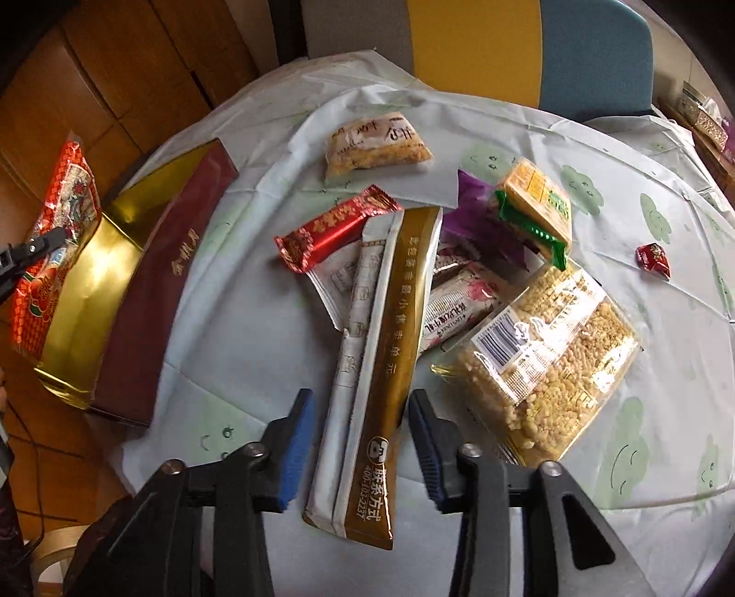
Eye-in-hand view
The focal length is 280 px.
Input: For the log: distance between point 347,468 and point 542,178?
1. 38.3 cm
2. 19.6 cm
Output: 2. 19.6 cm
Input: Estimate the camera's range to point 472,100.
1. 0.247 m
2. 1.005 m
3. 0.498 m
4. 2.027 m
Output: 1. 0.247 m
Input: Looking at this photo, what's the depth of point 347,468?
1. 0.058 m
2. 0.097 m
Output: 2. 0.097 m
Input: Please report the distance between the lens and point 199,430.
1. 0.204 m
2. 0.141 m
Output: 2. 0.141 m
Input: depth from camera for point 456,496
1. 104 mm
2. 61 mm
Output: 2. 61 mm
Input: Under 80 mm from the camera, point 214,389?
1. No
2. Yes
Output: 1. No
